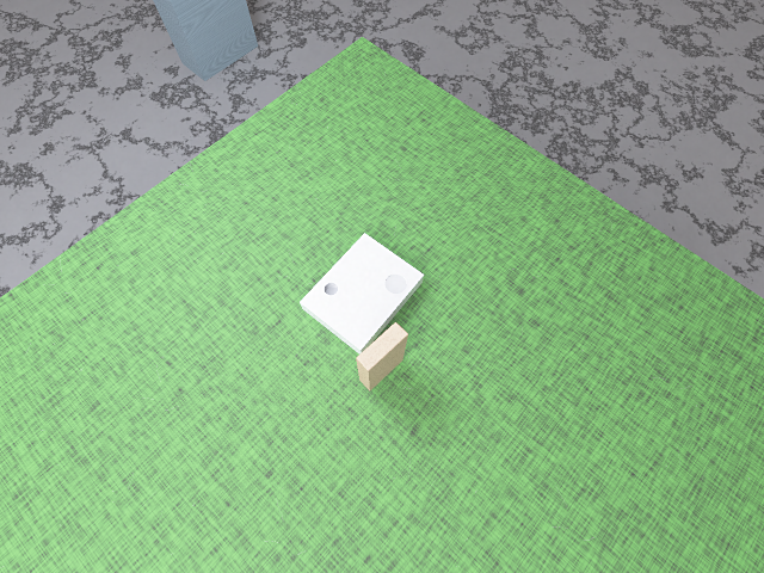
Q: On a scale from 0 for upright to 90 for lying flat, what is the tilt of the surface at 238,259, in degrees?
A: 90
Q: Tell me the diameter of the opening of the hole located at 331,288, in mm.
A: 22
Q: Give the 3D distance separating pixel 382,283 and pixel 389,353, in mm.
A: 162
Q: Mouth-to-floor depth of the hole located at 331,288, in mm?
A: 17
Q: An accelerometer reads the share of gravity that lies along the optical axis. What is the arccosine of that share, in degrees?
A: 24
